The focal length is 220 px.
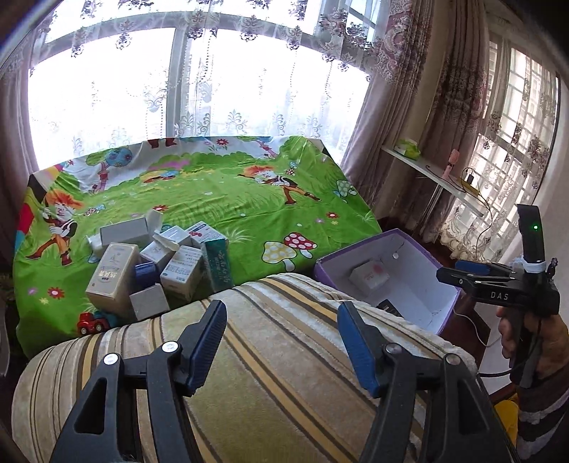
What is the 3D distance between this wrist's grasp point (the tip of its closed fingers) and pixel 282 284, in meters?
0.14

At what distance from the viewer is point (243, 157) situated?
71.1 centimetres

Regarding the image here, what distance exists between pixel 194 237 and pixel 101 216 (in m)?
0.28

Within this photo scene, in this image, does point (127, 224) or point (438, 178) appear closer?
point (127, 224)

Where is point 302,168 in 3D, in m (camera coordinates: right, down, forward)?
(0.067, -0.245, 0.661)

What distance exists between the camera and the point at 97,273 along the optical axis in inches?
8.43

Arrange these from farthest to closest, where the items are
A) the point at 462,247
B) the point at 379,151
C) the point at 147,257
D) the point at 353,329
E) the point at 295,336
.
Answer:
the point at 462,247
the point at 379,151
the point at 147,257
the point at 295,336
the point at 353,329

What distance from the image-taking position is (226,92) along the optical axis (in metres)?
0.68

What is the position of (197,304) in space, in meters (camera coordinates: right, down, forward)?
(-0.096, 0.067, 0.233)

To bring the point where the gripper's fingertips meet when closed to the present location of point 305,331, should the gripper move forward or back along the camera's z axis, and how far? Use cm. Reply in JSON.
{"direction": "forward", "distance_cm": 4.6}

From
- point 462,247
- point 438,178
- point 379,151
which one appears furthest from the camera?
point 462,247

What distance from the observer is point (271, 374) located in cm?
13.5

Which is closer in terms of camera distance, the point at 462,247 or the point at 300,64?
the point at 300,64

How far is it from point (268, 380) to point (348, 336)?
73 millimetres

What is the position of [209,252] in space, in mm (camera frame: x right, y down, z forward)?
(-94, 8, 277)

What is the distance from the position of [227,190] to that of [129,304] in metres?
0.37

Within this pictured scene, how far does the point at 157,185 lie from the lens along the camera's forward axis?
503mm

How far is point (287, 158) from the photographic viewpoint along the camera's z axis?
70.4 cm

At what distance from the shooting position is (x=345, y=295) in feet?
0.82

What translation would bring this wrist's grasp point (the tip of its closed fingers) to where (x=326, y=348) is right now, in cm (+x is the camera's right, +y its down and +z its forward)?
(3.6, 4.5, 2.5)

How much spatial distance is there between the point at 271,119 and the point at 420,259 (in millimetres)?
792

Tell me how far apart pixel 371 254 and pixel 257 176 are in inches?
15.22

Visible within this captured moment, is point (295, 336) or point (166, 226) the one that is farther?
point (166, 226)

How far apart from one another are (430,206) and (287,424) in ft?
4.82

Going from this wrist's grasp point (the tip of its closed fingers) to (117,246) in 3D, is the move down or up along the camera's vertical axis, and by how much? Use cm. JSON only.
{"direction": "up", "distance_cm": 3.5}

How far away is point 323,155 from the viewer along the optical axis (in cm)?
61.4

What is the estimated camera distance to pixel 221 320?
107 millimetres
